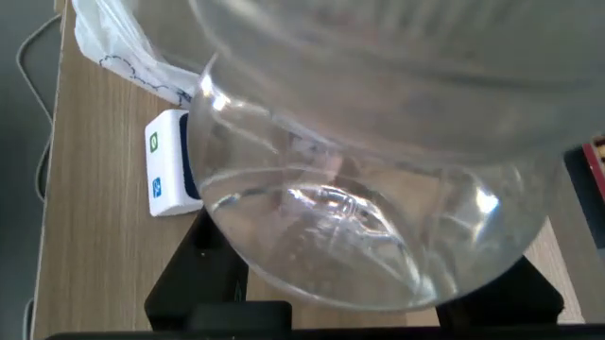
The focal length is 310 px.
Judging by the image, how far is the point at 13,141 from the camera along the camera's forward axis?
27.61 inches

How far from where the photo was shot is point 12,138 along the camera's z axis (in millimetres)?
703

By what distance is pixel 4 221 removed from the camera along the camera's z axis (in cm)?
65.8
